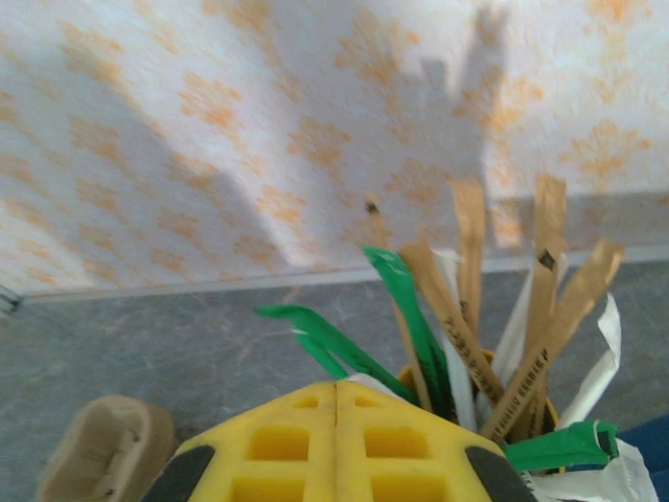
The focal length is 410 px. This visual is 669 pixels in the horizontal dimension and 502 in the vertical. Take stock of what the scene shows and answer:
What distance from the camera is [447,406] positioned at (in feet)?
0.794

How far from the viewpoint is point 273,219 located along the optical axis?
1.442ft

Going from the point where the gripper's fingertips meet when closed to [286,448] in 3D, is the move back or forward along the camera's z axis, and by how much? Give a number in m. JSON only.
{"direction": "back", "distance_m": 0.021}

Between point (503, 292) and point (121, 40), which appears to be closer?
point (121, 40)

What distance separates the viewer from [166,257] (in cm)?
54.5

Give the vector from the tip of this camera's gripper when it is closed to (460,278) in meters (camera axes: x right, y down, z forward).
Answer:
(0.063, -0.019, 0.118)

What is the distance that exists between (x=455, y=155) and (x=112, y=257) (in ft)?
1.597

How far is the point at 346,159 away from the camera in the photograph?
14.03 inches

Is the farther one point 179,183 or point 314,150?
point 179,183

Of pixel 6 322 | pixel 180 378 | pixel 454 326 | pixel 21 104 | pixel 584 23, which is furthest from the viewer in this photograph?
pixel 6 322

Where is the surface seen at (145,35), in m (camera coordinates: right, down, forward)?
(-0.141, -0.155, 0.296)

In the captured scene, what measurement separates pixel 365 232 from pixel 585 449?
1.028 ft

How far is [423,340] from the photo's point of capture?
8.60 inches

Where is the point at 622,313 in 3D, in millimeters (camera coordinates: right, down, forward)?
(227, 53, 324)

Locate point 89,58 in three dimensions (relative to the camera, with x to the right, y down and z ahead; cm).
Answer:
(-19.7, -15.0, 32.0)

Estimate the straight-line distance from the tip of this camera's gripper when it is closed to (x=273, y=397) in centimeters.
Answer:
33.4

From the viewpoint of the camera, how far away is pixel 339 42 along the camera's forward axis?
0.275 m

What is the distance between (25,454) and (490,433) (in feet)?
1.805

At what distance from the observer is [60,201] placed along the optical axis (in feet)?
1.591

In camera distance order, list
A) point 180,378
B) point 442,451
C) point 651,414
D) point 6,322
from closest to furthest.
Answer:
point 442,451
point 651,414
point 180,378
point 6,322

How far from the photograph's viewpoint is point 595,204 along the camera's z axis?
1.138 feet

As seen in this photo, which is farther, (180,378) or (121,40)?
(180,378)

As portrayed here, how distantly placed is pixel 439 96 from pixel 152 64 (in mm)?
221

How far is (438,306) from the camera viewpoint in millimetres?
198

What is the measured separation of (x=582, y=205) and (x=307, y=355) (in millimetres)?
290

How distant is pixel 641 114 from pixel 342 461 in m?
0.326

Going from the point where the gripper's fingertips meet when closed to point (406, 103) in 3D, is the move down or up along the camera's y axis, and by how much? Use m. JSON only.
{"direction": "up", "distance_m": 0.143}
